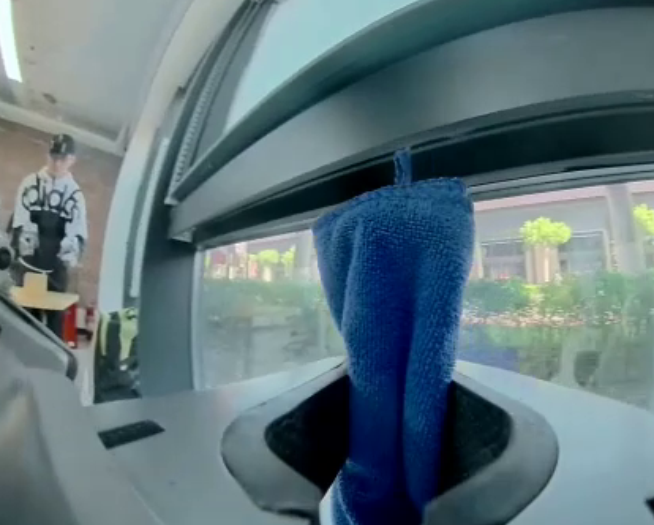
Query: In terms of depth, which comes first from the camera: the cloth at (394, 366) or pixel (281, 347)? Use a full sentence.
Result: In the comparison between the cloth at (394, 366) and pixel (281, 347), the closer to the camera is the cloth at (394, 366).
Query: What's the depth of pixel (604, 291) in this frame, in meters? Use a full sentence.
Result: From the lens, pixel (604, 291) is about 0.097 meters away.
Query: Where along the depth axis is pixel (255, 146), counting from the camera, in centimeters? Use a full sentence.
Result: Pixel (255, 146) sits 23.7 centimeters from the camera.
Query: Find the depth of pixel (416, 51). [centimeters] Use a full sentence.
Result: Pixel (416, 51) has a depth from the camera of 11.0 centimeters.
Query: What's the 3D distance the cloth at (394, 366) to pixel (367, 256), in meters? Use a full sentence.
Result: Taking depth into account, the cloth at (394, 366) and pixel (367, 256) are 0.038 meters apart.
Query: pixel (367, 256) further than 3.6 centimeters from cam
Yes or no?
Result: yes
